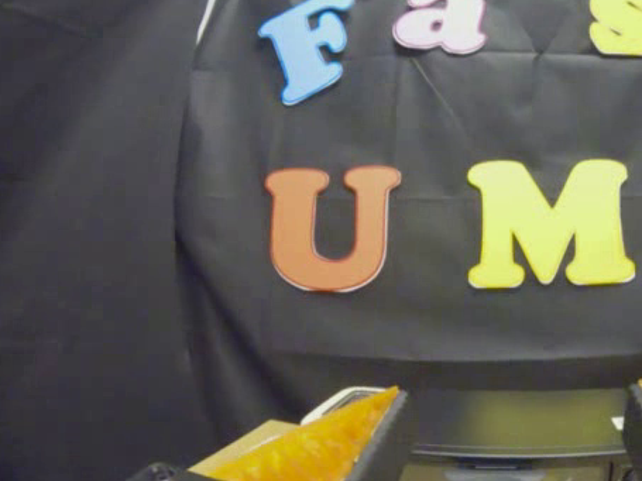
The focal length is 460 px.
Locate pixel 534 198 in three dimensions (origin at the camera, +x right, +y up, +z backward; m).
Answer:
(0.444, 0.104, -0.897)

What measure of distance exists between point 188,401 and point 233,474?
1.125 m

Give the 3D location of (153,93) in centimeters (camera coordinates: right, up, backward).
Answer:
(-49.6, 42.1, -115.0)

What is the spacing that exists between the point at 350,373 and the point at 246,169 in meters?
0.615

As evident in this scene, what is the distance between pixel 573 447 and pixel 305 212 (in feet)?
2.685

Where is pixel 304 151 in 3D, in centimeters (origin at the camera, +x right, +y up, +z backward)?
(-5.1, 24.5, -113.6)

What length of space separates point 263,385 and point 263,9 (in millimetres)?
1228

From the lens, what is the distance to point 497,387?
2.725 feet

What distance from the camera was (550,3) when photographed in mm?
974

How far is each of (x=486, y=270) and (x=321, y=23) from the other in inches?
36.35

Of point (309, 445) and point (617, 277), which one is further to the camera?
point (617, 277)

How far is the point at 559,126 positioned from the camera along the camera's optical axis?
0.911m

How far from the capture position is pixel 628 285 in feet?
2.530

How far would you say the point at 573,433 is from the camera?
0.429m

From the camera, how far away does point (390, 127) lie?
41.75 inches

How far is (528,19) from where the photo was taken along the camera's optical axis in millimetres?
994

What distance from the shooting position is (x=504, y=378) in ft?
2.716

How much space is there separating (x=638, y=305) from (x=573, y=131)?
47.4cm

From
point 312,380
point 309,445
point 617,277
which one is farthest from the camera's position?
point 312,380

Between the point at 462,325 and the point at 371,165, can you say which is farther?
the point at 371,165

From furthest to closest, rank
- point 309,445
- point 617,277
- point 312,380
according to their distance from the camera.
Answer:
point 312,380, point 617,277, point 309,445

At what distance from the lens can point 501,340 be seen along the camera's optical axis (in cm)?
84.8
